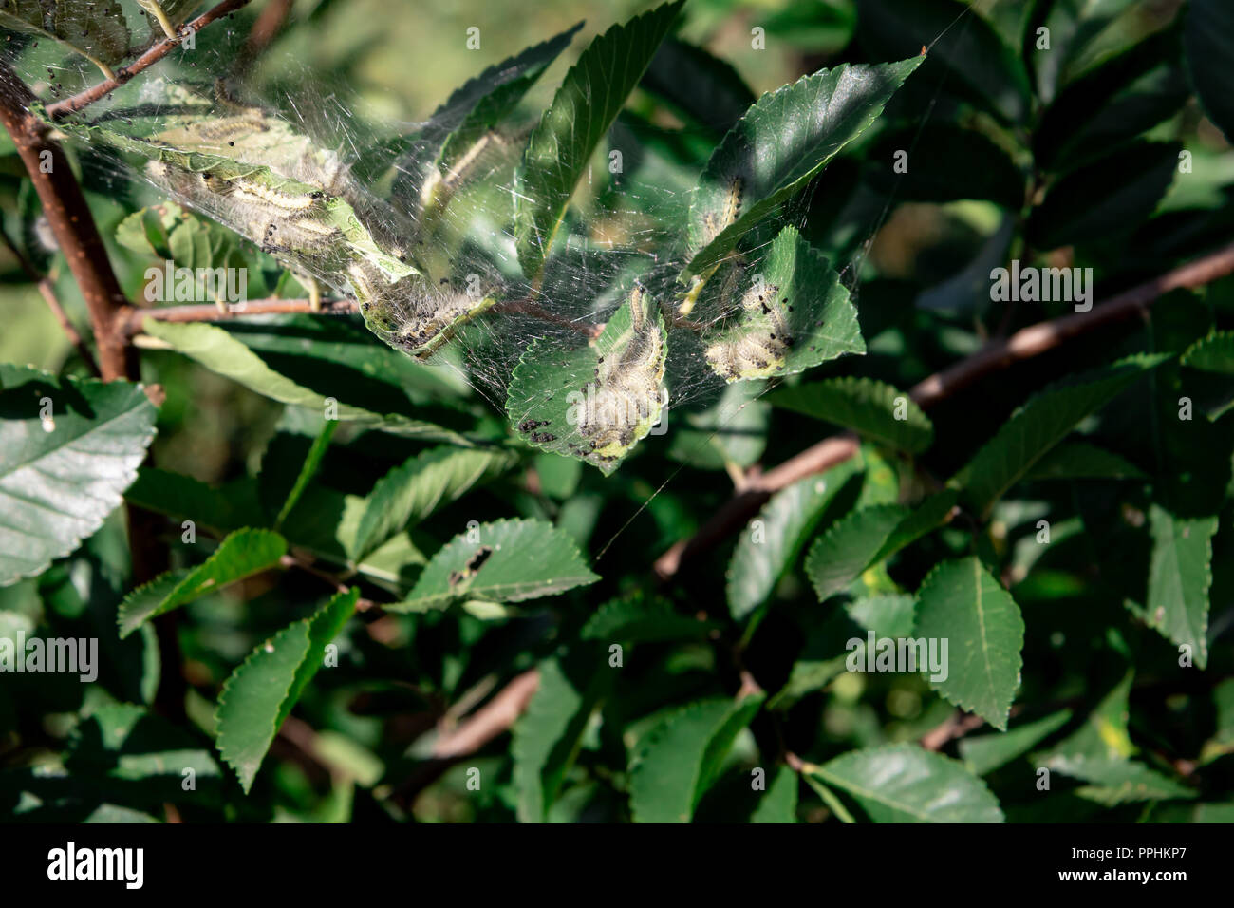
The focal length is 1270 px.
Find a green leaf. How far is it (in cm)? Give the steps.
Pixel: (275, 383)
Edge pixels: (144, 327), (468, 444)
Size in pixels = sqrt((468 - 144)^2 + (444 - 327)^2) = 344 px
Actual size: about 7.9 cm
Distance from the camera = focal length * actual size / size in pixels = 1270 * 7.9 / 344 = 29.2 cm
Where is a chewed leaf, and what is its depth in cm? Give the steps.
Pixel: (784, 151)
Edge pixels: (682, 272), (917, 57)
Size in pixels = sqrt((917 - 682)^2 + (272 - 57)^2) = 319 px
Actual size: about 5.8 cm
Distance from the camera = focal length * actual size / size in pixels = 1270 * 5.8 / 319 = 23.1 cm
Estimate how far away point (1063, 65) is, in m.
0.365
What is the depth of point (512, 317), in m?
0.256
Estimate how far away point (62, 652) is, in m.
0.350
